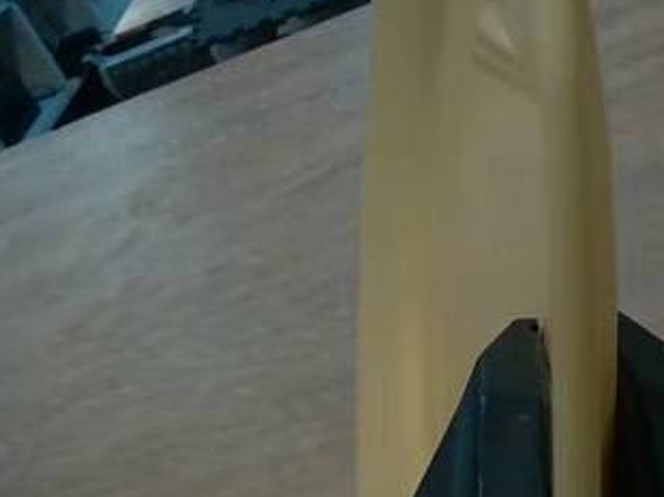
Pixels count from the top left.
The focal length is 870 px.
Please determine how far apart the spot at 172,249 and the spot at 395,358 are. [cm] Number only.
23.0
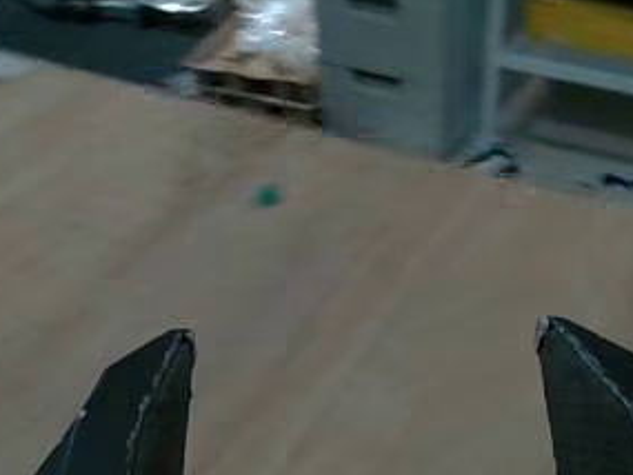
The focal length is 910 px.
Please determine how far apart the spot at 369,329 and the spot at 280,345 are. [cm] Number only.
3.3
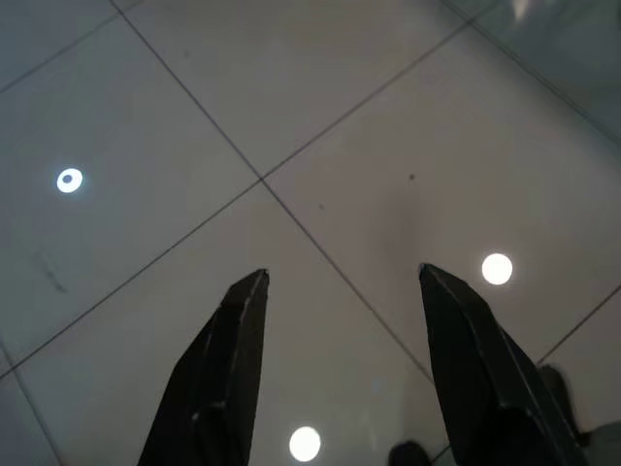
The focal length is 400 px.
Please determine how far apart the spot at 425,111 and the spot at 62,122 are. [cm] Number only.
82.3
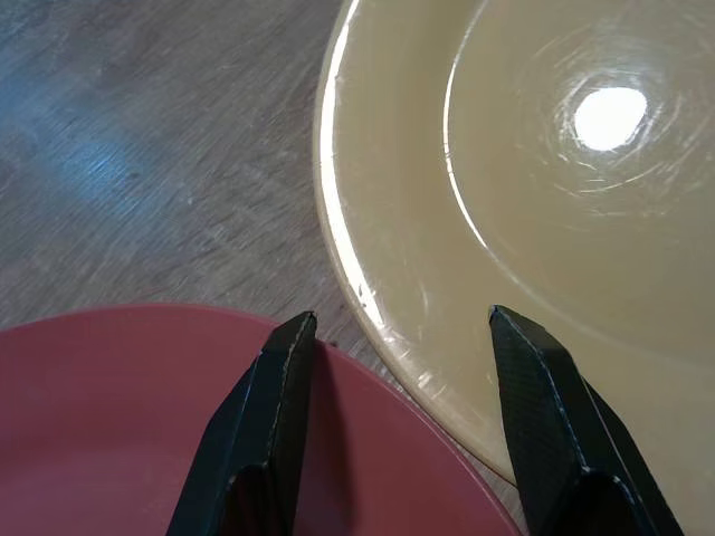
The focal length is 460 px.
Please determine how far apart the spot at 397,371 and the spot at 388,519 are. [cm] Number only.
3.3
